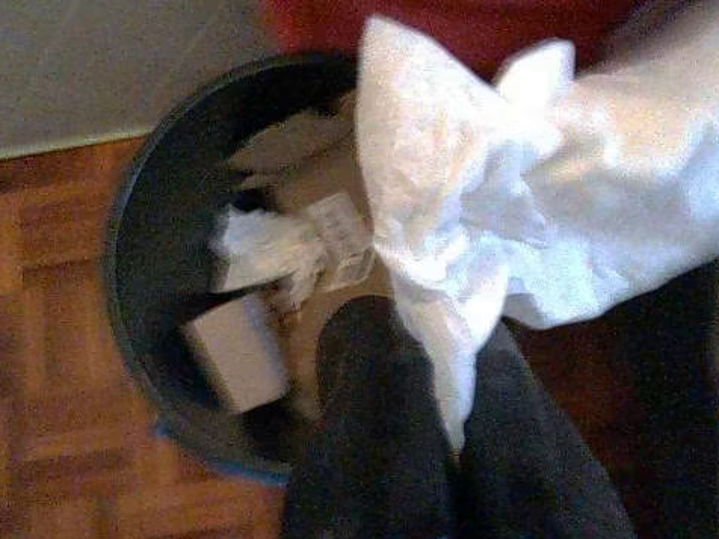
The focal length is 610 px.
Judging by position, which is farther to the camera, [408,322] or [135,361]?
[135,361]

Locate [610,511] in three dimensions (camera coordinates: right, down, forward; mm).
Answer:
(25, 24, 60)

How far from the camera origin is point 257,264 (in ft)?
1.89

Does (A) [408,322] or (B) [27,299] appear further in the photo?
(B) [27,299]

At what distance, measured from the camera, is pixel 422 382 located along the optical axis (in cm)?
6.3

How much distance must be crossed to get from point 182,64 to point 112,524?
50.5 centimetres

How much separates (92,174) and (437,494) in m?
0.80

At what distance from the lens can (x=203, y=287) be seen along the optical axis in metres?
0.54

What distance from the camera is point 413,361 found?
0.212 ft

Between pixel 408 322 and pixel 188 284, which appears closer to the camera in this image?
pixel 408 322

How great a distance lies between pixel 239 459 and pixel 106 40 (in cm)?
43.1

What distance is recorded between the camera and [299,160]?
0.56m

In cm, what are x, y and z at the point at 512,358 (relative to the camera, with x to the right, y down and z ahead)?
(1.7, 1.0, 6.9)

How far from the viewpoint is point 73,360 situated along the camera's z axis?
2.347 feet

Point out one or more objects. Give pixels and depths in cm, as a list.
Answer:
- black bin [154,292]: 46.3 cm

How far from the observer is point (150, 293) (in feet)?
1.50

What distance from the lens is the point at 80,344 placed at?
719 mm
